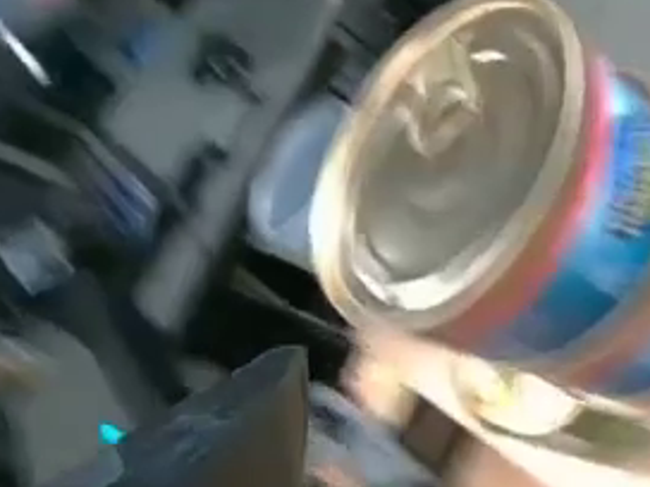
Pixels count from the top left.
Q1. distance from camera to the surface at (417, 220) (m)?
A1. 0.193 metres.

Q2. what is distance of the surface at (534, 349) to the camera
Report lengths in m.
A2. 0.181 metres.

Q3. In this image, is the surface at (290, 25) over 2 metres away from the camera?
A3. No.

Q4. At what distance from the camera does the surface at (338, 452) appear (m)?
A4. 0.730 metres.

